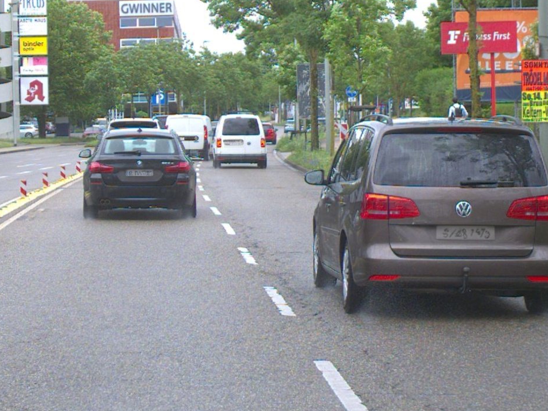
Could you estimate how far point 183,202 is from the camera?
1235 inches

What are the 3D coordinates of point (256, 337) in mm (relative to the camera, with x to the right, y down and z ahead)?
(-133, 976, 14988)

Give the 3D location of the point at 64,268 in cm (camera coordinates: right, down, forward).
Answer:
(-228, 69, 2184)

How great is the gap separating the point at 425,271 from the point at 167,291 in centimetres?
408

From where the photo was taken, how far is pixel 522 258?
1535cm

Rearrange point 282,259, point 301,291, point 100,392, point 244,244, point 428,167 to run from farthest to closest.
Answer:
point 244,244 > point 282,259 > point 301,291 > point 428,167 > point 100,392

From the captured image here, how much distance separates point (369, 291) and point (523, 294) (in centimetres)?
116

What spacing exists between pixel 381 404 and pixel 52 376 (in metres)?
2.35

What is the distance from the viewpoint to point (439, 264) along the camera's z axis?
15.3m

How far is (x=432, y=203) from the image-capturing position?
15331mm

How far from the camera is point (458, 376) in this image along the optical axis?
500 inches

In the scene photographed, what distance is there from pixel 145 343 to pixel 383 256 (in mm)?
2018

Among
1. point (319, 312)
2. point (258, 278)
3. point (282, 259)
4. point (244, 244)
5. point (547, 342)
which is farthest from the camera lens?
point (244, 244)

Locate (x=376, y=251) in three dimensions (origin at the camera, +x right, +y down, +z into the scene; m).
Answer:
(0.79, 0.35, 15.55)

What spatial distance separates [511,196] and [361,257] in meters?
1.60

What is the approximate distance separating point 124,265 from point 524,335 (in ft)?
25.2

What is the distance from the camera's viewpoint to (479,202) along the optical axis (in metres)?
15.3

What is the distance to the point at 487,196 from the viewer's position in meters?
15.4

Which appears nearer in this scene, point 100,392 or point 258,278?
point 100,392

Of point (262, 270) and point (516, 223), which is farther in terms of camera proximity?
point (262, 270)

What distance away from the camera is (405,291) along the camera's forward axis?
1527cm

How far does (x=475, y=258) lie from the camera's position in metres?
15.3

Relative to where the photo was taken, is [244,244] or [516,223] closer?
[516,223]
